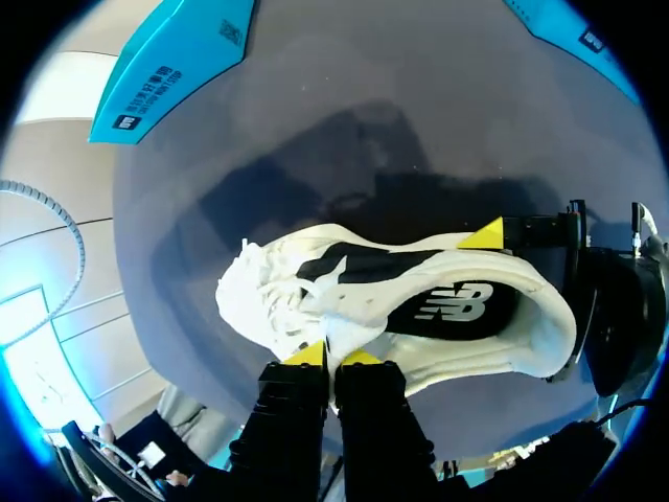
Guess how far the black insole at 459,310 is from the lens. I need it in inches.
Roughly 5.6in.
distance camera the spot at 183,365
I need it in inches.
I'd say 14.5in.
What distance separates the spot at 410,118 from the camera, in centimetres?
16.2cm from the camera.
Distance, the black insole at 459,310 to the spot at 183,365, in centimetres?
My estimate is 52.8cm.
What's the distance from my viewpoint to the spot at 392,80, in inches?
Looks like 6.2in.
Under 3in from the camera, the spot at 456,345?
no
